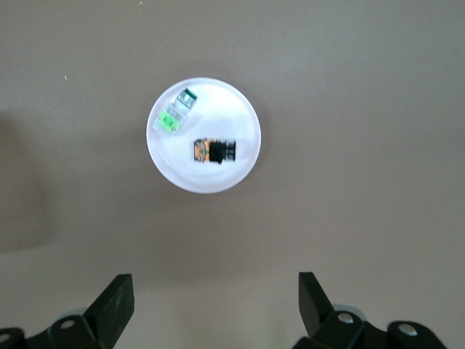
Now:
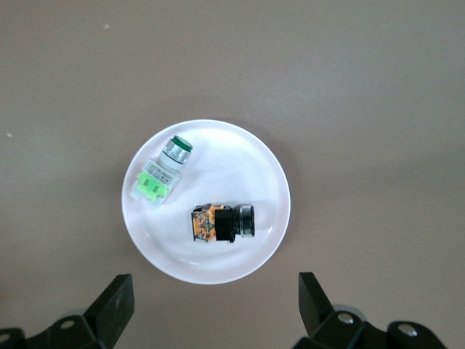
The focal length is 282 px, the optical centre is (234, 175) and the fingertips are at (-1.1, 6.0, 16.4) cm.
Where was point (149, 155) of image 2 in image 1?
[167, 100]
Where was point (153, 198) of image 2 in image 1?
[168, 130]
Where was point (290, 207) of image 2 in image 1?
[260, 144]
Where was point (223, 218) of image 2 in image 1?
[215, 148]
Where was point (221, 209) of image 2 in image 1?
[214, 142]
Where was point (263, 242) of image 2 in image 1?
[240, 167]
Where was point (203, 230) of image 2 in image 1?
[200, 154]
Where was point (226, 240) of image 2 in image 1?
[216, 162]
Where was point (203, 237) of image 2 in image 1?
[201, 159]
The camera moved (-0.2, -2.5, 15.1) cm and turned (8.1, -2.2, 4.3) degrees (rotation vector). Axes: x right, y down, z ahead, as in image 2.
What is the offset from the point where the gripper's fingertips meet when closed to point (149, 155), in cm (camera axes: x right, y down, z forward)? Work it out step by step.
Match in image 1: (167, 100)
Lens distortion: small
Corrected for the turn = (167, 100) rotated by (-8.1, 2.2, -4.3) degrees = (176, 146)
Disparity in x = 176 − 149 = 27 px
Pixels from centre = 176 − 234 = -58 px
Depth = (focal length × move right − pixels from centre × move ahead) / disparity = (282 × (-0.2) − (-58) × 15.1) / 27 = (-56.4 − (-875.8)) / 27 = 819.4 / 27 = 30.3 cm
Right of the camera = (x − centre x) × depth / focal length = (149 − 234) × 30.3 / 282 = -9.1 cm
Down from the camera = (y − centre y) × depth / focal length = (155 − 175) × 30.3 / 282 = -2.1 cm
From the fingertips = (right, down, depth) − fingertips = (-9.1, -2.1, 30.3) − (-1.1, 6.0, 16.4) = (-8.0, -8.1, 13.9) cm
Between the fingers? no
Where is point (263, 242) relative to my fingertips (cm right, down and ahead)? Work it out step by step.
Match in image 1: (240, 167)
Lens distortion: small
Corrected for the turn = (240, 167) rotated by (-8.1, 2.2, -4.3) degrees = (252, 206)
Disparity in y = 206 − 242 = -36 px
Pixels from centre = 206 − 175 = 31 px
Depth = (focal length × move down − pixels from centre × move ahead) / disparity = (282 × (-2.5) − 31 × 15.1) / (-36) = (-705 − 468.1) / (-36) = -1173.1 / (-36) = 32.6 cm
Right of the camera = (x − centre x) × depth / focal length = (263 − 234) × 32.6 / 282 = 3.4 cm
Down from the camera = (y − centre y) × depth / focal length = (242 − 175) × 32.6 / 282 = 7.7 cm
From the fingertips = (right, down, depth) − fingertips = (3.4, 7.7, 32.6) − (-1.1, 6.0, 16.4) = (4.5, 1.7, 16.2) cm
Between the fingers? no
